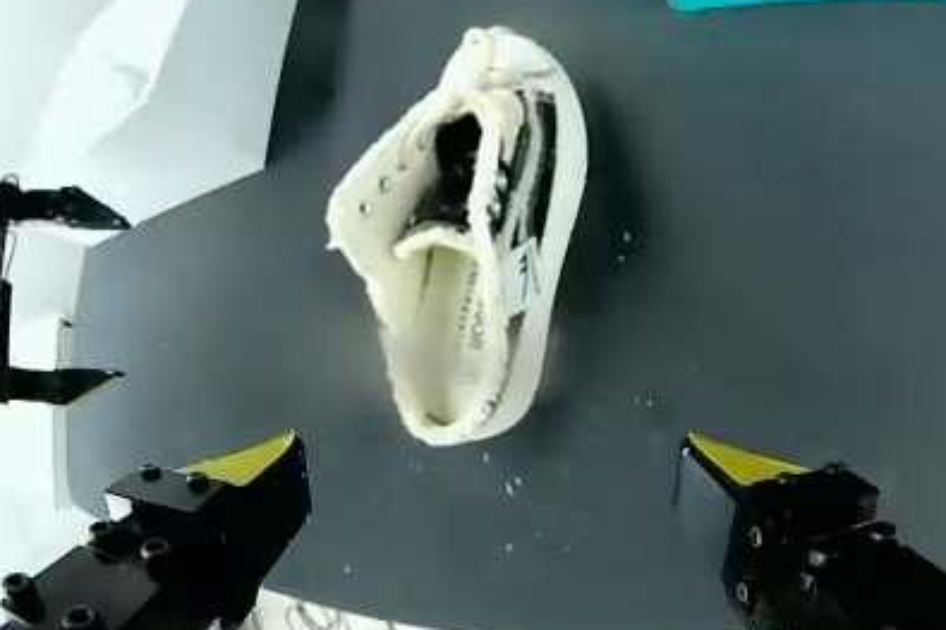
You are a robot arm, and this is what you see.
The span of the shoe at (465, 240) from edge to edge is 13.5 centimetres.
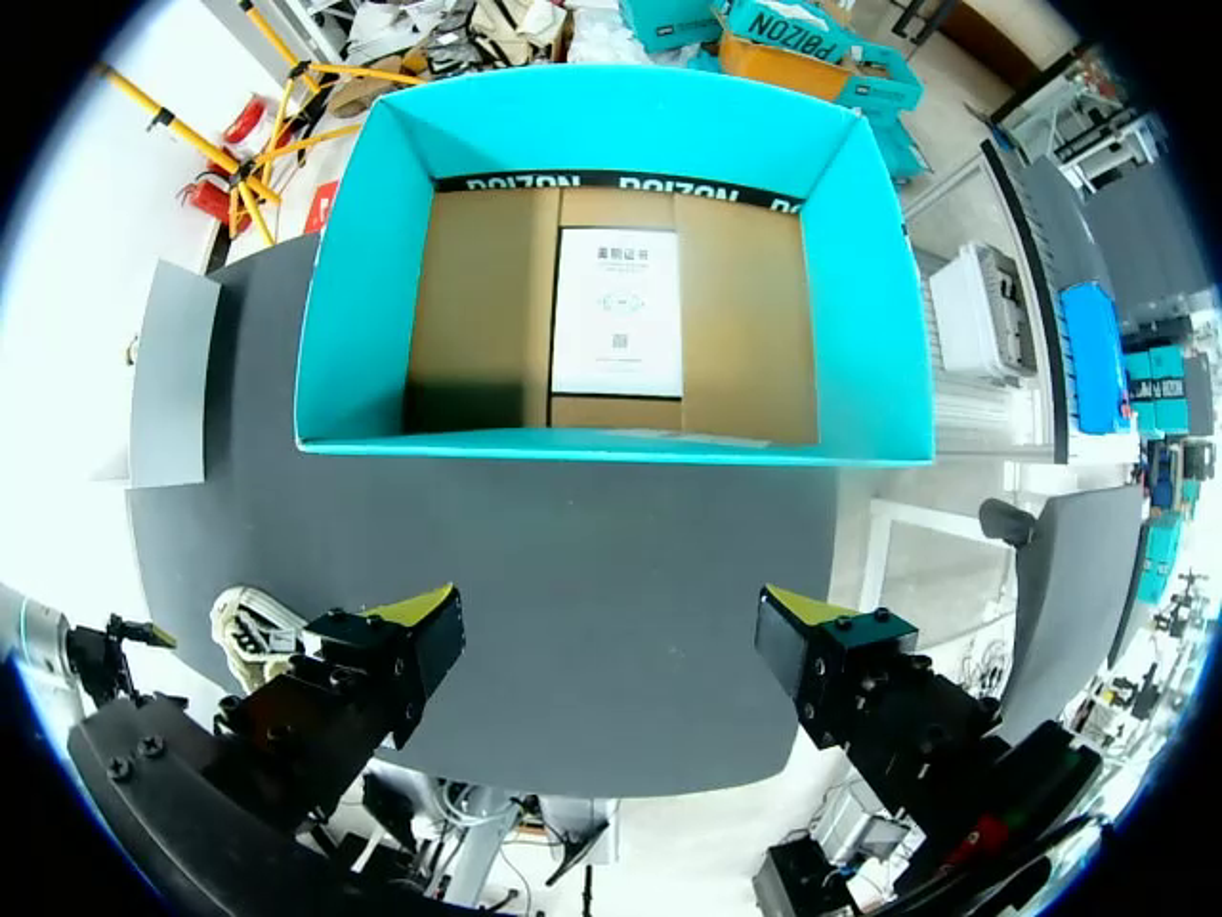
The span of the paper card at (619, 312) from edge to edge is 11.5 centimetres.
